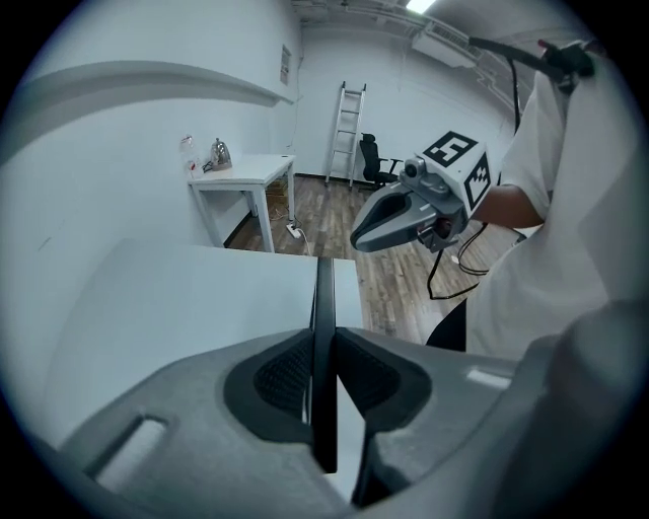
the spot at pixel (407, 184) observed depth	17.4 cm
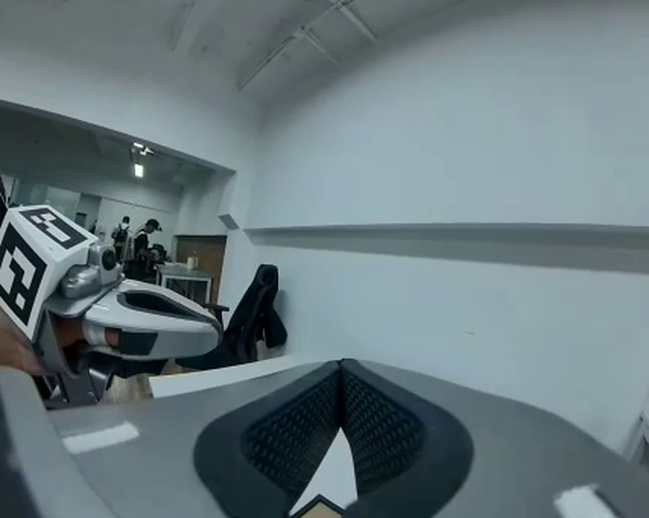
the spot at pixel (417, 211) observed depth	99.9 cm
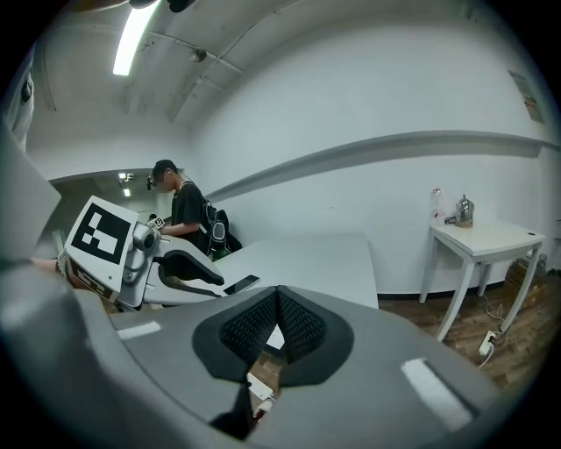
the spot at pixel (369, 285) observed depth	39.0 cm
